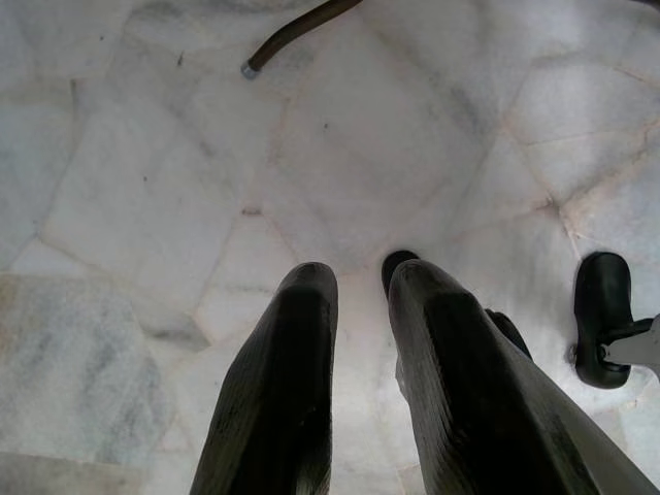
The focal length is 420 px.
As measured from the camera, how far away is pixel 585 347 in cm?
62.0

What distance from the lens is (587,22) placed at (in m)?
0.627

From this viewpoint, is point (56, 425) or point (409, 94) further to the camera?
point (56, 425)

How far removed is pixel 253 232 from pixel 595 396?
589 millimetres

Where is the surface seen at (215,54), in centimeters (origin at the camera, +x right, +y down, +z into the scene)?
(-19.9, -32.3, 69.8)

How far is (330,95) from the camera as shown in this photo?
2.202 ft

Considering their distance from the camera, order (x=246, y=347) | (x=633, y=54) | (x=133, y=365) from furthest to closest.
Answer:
(x=133, y=365) → (x=633, y=54) → (x=246, y=347)

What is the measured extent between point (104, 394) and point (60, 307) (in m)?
0.174

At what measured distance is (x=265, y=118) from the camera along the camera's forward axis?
0.686 m

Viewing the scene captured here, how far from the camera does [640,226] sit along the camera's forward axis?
62.0 cm

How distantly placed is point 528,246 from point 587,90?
0.252 metres

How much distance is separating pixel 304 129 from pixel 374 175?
0.449 feet

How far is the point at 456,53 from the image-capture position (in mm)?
648

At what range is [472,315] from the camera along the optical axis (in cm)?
6.9

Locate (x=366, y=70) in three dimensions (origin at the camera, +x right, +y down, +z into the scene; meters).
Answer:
(0.052, -0.280, 0.664)

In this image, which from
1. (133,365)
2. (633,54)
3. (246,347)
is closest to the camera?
(246,347)

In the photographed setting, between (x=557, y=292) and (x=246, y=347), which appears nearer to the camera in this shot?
(x=246, y=347)

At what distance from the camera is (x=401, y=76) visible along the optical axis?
0.657m

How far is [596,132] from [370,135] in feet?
1.112

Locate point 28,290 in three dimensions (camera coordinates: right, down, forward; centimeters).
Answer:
(-55.4, 7.9, 75.4)

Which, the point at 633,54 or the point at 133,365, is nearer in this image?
the point at 633,54

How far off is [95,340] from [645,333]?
0.849 metres

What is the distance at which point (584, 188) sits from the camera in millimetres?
629
